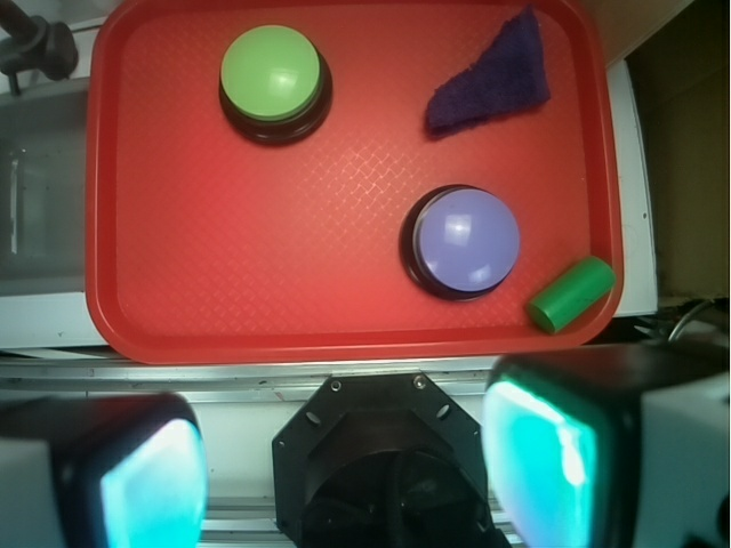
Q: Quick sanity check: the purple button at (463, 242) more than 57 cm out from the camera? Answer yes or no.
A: no
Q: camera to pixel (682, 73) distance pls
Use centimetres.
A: 26.2 cm
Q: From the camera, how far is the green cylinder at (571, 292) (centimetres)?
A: 27.1 cm
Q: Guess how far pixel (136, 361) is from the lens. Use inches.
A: 11.2 in
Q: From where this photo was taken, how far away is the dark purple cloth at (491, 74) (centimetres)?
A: 27.9 cm
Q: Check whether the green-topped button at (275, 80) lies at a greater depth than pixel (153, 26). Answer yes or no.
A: no
